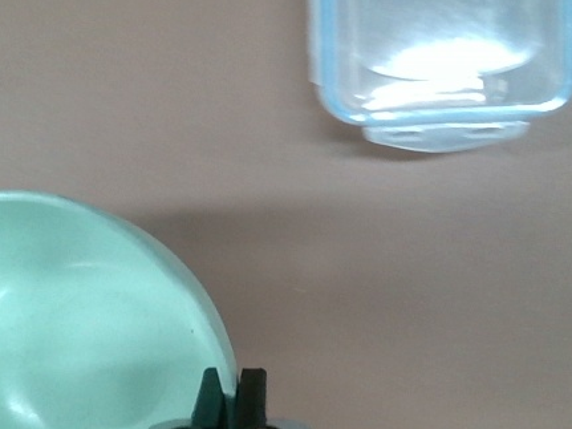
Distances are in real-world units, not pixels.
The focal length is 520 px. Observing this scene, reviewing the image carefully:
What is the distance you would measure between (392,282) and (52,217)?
0.244 metres

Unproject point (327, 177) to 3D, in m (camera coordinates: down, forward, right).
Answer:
(-0.025, 0.353, 0.028)

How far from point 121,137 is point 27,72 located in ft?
0.290

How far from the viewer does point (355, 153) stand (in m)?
0.349

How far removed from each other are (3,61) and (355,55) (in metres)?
0.266

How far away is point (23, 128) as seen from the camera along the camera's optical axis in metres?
0.377

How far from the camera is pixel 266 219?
360 millimetres

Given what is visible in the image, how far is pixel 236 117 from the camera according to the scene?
14.02 inches

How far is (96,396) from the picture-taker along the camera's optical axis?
0.195 metres

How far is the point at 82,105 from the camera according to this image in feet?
1.211

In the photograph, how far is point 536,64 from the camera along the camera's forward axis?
267 mm

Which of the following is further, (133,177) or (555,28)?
(133,177)

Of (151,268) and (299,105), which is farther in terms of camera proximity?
(299,105)

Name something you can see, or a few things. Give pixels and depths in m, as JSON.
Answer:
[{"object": "bowl", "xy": [12, 339], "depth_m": 0.191}]

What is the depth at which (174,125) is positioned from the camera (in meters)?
0.362

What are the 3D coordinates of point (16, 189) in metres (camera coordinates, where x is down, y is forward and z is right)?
(-0.019, 0.382, -0.205)

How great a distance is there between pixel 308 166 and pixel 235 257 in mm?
82
